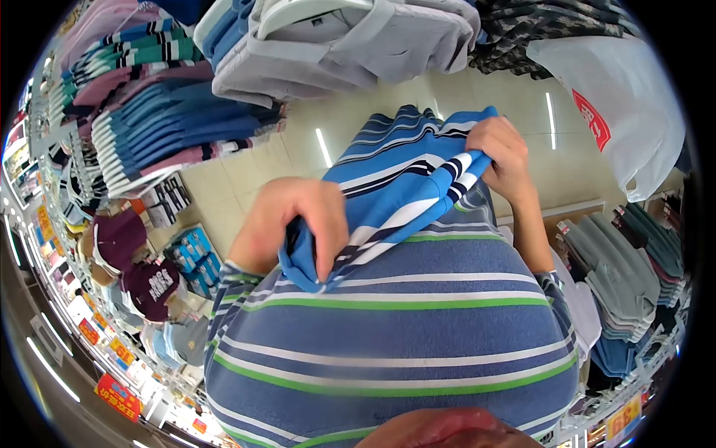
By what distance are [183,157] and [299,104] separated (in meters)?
0.85

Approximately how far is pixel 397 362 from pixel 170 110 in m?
0.64

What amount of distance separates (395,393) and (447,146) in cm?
29.9

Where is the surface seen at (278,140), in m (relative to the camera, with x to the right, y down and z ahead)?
(-0.480, -0.609, 1.442)

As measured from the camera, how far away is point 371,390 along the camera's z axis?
133 millimetres

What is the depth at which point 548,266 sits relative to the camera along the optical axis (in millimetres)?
270

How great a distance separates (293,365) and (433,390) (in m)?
0.11

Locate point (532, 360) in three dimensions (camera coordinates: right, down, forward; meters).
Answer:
(0.155, 0.110, 0.121)

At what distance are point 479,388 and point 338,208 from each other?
0.645ft

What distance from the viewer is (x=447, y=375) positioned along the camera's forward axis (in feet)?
0.43

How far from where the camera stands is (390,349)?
0.503 ft

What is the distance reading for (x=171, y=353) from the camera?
1.38 m

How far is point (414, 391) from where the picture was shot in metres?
0.13

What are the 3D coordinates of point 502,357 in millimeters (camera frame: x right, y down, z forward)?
(120, 100, 128)

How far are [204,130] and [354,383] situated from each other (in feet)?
1.92

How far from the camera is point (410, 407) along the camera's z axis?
117mm

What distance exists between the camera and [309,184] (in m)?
0.20

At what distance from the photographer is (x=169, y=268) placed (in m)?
1.47
